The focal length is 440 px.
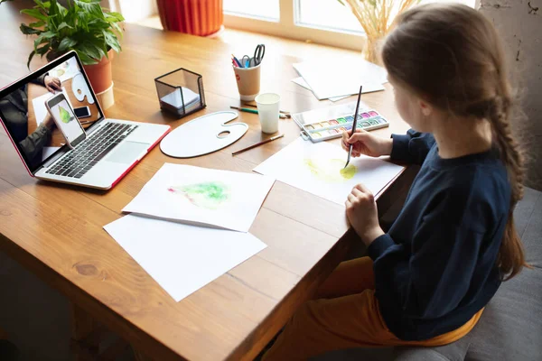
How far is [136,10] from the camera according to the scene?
2631 mm

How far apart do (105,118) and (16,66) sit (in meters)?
0.75

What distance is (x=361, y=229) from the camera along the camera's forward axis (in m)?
0.85

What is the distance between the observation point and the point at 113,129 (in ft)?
3.93

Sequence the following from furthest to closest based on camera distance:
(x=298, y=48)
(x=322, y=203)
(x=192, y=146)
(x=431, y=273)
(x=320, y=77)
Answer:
(x=298, y=48) → (x=320, y=77) → (x=192, y=146) → (x=322, y=203) → (x=431, y=273)

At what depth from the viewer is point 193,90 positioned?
1.28 m

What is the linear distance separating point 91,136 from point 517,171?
99cm

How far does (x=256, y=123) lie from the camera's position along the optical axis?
1200 mm

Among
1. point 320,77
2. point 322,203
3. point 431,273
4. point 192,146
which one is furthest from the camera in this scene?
point 320,77

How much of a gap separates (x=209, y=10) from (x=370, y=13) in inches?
34.6

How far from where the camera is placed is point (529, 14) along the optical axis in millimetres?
1236

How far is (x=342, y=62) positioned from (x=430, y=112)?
31.3 inches

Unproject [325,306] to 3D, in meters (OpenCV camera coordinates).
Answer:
(0.12, 0.29, 1.01)

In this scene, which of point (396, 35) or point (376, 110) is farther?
point (376, 110)

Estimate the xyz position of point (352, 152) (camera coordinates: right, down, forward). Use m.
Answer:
(0.19, -0.07, 1.05)

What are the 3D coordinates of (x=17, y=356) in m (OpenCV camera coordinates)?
(-0.81, 0.56, 1.41)

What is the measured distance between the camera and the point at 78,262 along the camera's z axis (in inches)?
31.8

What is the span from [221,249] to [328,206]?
236 mm

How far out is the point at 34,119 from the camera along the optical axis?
101 cm

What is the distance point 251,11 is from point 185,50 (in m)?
0.87

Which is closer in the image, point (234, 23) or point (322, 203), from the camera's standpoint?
point (322, 203)

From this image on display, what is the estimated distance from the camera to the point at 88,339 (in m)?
1.23
